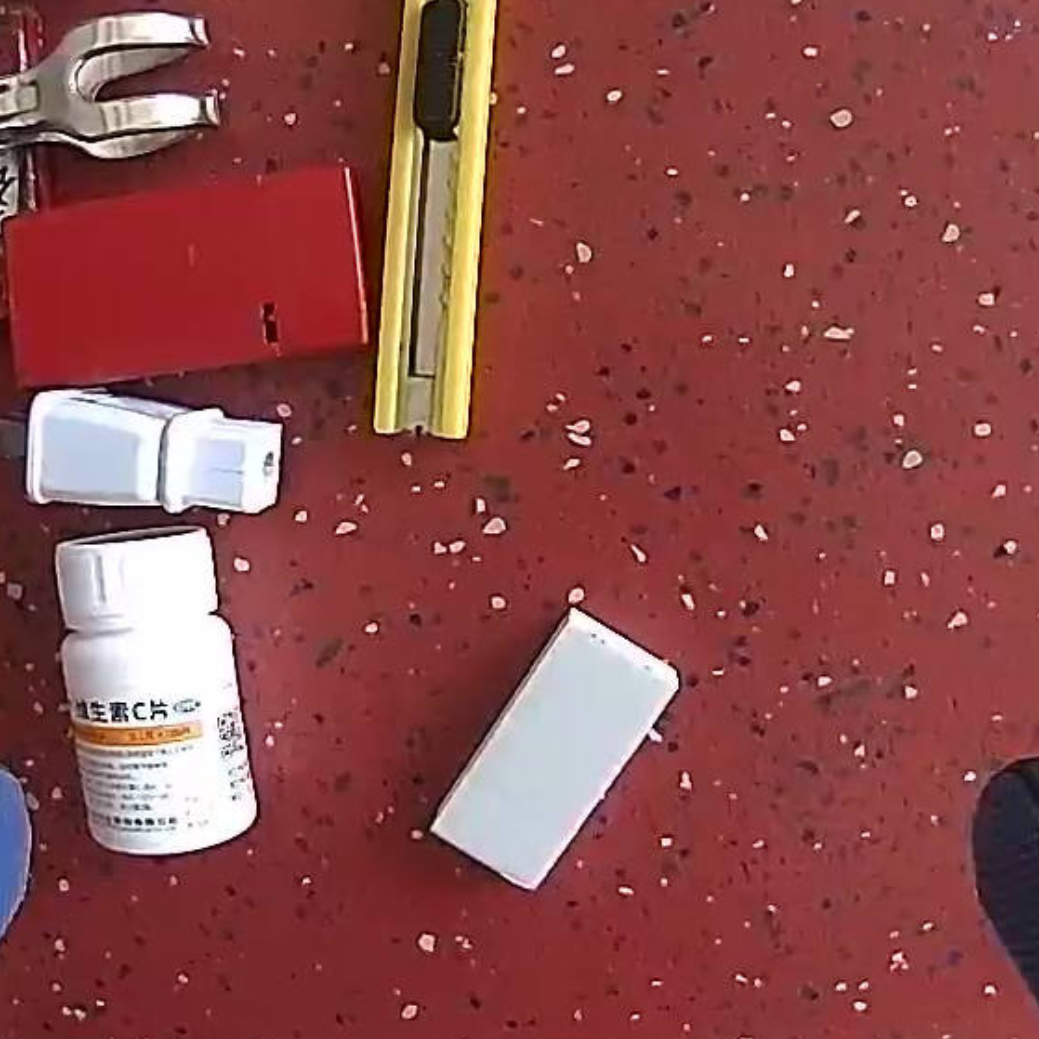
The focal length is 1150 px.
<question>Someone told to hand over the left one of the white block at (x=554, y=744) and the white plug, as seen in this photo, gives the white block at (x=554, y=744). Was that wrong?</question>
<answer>yes</answer>
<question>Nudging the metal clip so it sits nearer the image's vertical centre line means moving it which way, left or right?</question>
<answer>right</answer>
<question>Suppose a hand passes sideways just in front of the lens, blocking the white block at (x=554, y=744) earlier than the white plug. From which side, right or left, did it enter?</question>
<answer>right</answer>
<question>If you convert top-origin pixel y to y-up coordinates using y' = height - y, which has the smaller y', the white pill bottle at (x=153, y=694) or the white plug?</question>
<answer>the white pill bottle</answer>
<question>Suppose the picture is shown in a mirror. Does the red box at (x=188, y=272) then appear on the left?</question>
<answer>no</answer>
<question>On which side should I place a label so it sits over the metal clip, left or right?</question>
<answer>left</answer>
